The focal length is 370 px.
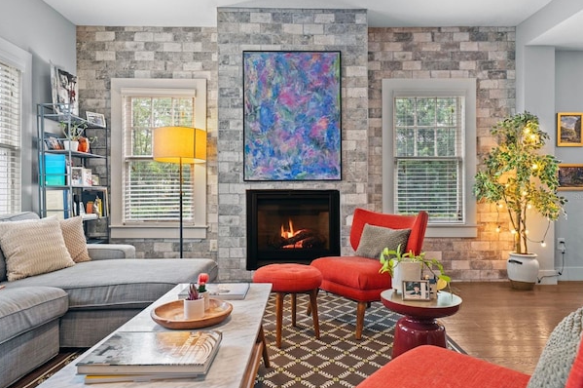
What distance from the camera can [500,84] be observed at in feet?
14.7

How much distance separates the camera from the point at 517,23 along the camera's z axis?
4405 millimetres

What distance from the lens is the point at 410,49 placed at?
451 cm

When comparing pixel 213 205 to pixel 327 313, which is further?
pixel 213 205

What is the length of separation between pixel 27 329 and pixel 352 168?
315cm

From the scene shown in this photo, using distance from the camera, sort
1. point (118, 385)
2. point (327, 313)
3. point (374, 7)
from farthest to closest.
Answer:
point (374, 7) > point (327, 313) > point (118, 385)

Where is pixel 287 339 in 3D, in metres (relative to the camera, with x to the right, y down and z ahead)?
(-0.03, 1.02, 2.60)

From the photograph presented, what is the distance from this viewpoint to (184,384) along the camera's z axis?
1096 mm

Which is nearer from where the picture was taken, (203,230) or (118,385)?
(118,385)

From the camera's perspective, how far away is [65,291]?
2352mm

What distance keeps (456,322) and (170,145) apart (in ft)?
10.2

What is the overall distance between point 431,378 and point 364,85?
349 centimetres

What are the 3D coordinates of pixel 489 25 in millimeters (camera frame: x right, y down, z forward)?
(2387, -2027, 4453)

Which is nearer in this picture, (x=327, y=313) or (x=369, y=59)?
(x=327, y=313)

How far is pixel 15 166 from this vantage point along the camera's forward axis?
350 centimetres

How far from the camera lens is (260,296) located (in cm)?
199

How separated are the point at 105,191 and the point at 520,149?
4741 mm

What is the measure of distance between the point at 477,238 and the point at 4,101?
5.15 meters

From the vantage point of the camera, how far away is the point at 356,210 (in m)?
3.57

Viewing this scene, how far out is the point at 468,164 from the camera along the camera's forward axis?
445 centimetres

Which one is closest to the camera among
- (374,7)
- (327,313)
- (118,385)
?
(118,385)

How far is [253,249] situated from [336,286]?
4.82 ft

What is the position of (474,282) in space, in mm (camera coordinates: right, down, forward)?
(2191, 1054, 4400)
